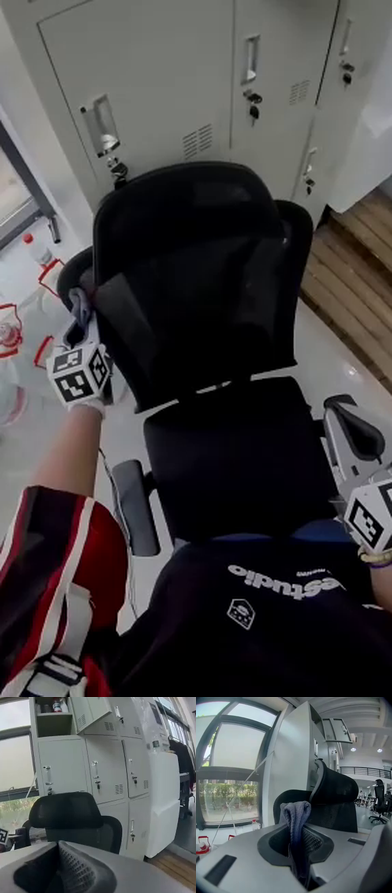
the spot at (3, 849) depth from viewpoint: 238 millimeters.
the chair at (72, 817) depth estimate: 460 millimeters.
front-most of the spot at (109, 718), the spot at (7, 799): The spot at (109, 718).
distance from the spot at (62, 832) to the chair at (72, 817): 108 millimeters.
farther from lens, the spot at (62, 832) or the spot at (78, 727): The spot at (78, 727).
